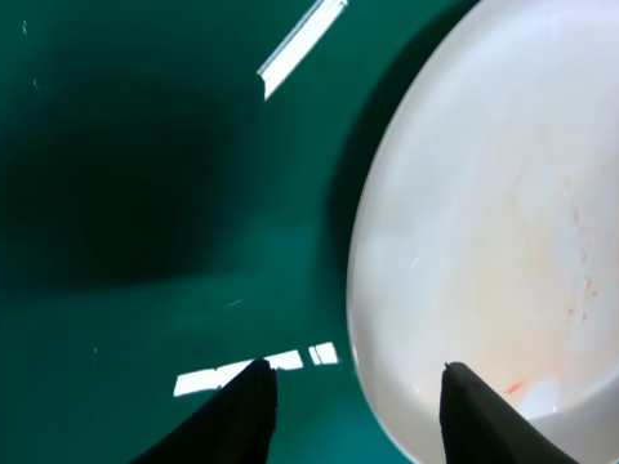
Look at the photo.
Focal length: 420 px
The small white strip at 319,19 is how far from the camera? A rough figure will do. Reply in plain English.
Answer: Judging by eye, the small white strip at 319,19 is 107mm from the camera.
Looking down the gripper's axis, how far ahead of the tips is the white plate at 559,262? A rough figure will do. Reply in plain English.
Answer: The remaining forward travel before the fingers are even with the white plate at 559,262 is 58mm.
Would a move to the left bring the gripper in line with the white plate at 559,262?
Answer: no
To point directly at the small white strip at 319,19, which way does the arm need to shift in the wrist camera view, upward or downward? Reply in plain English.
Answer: For the fingers to point right at the small white strip at 319,19, the wrist-cam view says move up.
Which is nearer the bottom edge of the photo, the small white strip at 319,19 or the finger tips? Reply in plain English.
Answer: The finger tips are nearer the bottom of the photo than the small white strip at 319,19.
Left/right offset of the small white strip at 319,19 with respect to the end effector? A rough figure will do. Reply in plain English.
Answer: The TCP must translate sideways to align with the small white strip at 319,19, by 9mm to the left.
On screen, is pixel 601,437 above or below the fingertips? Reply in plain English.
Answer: In the shot, pixel 601,437 is below the fingertips.
